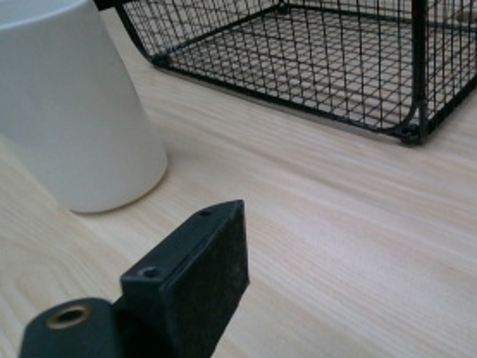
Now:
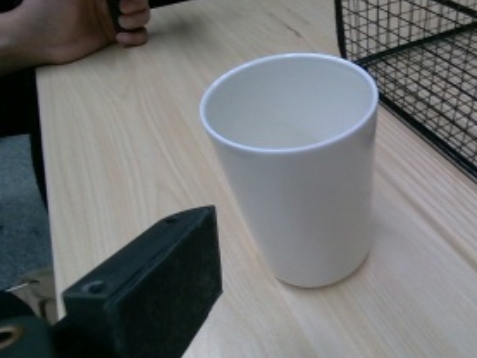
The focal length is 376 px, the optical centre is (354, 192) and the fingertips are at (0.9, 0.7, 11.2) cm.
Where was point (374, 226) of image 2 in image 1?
[173, 155]
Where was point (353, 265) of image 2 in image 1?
[152, 182]
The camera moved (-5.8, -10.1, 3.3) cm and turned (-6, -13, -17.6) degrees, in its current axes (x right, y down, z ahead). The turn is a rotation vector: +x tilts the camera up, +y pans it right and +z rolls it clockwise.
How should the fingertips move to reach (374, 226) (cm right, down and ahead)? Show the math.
Same point in image 1: (173, 155)
Lens distortion: small
With the camera's turn undone = (173, 155) rotated by (6, 13, 17.6) degrees = (289, 81)
Shift in y = 81 − 226 = -145 px
Pixels from centre = 81 − 192 = -111 px
Depth = (focal length × move down − pixels from centre × move ahead) ÷ shift = (376 × (-10.1) − (-111) × 3.3) ÷ (-145) = (-3797.6 − (-366.3)) ÷ (-145) = -3431.3 ÷ (-145) = 23.7 cm
Right of the camera = (x − centre x) × depth ÷ focal length = (374 − 354) × 23.7 ÷ 376 = 1.3 cm
Down from the camera = (y − centre y) × depth ÷ focal length = (226 − 192) × 23.7 ÷ 376 = 2.1 cm
Offset = (right, down, depth) − fingertips = (1.3, 2.1, 23.7) − (0.9, 0.7, 11.2) = (0.4, 1.4, 12.5) cm
Is that point where the fingertips would close? no
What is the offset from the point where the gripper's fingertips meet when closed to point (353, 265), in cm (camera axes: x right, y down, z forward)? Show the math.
Same point in image 1: (152, 182)
Lens distortion: small
With the camera's turn undone = (152, 182) rotated by (6, 13, 17.6) degrees = (265, 101)
Shift in y = 101 − 265 = -164 px
Pixels from centre = 101 − 192 = -91 px
Depth = (focal length × move down − pixels from centre × move ahead) ÷ shift = (376 × (-10.1) − (-91) × 3.3) ÷ (-164) = (-3797.6 − (-300.3)) ÷ (-164) = -3497.3 ÷ (-164) = 21.3 cm
Right of the camera = (x − centre x) × depth ÷ focal length = (353 − 354) × 21.3 ÷ 376 = -0.1 cm
Down from the camera = (y − centre y) × depth ÷ focal length = (265 − 192) × 21.3 ÷ 376 = 4.1 cm
Offset = (right, down, depth) − fingertips = (-0.1, 4.1, 21.3) − (0.9, 0.7, 11.2) = (-1.0, 3.4, 10.1) cm
Is that point where the fingertips would close? no
